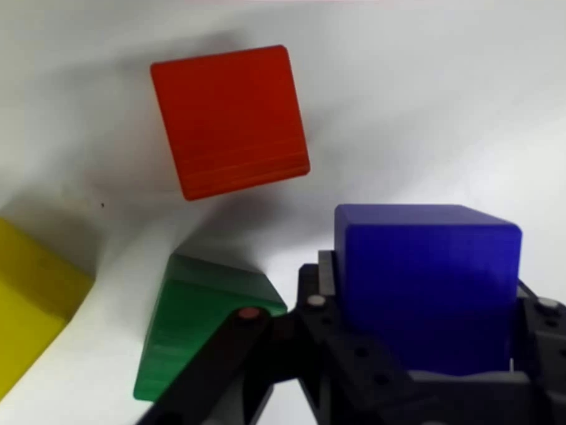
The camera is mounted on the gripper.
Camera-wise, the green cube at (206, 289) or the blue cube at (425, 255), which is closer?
That would be the blue cube.
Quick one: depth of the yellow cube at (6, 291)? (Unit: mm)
Depth: 144mm.
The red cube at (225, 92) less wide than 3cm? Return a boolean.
False
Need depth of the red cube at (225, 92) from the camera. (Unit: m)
The depth is 0.155m.
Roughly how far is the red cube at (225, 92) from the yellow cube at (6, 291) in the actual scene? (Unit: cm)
roughly 10.1cm
